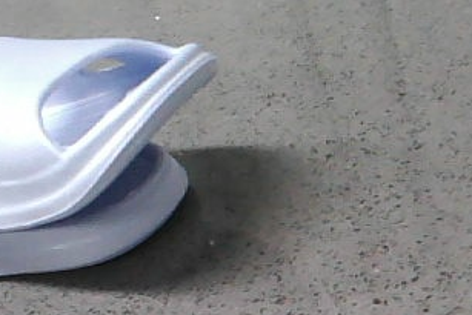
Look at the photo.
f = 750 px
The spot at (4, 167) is 7 cm above the work surface.
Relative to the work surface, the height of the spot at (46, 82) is 9 cm.
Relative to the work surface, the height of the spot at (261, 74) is 0 cm.
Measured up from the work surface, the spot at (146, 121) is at 8 cm.
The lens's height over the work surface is 18 cm.
